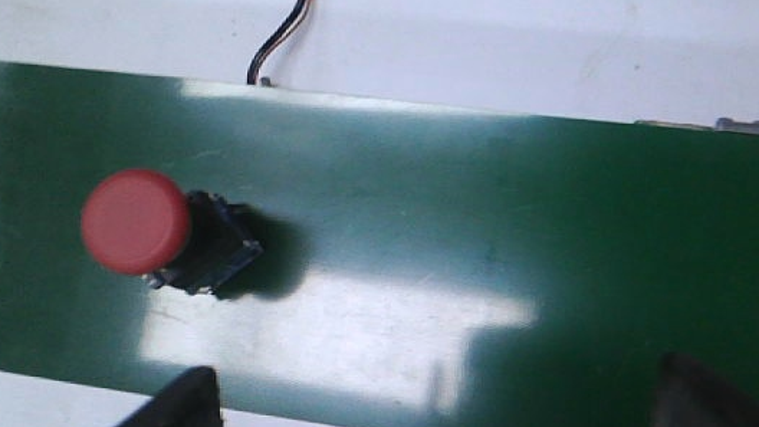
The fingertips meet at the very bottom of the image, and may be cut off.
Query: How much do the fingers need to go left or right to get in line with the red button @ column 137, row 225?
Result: left 0.102 m
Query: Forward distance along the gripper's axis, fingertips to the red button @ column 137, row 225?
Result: 0.122 m
